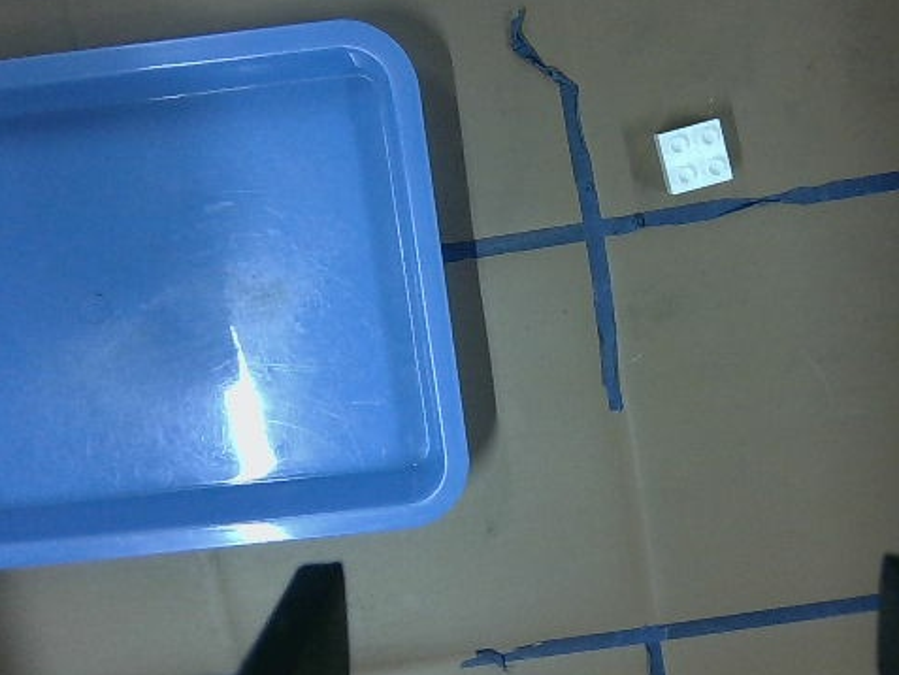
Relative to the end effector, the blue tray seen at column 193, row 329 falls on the left.
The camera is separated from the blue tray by forty-eight centimetres.
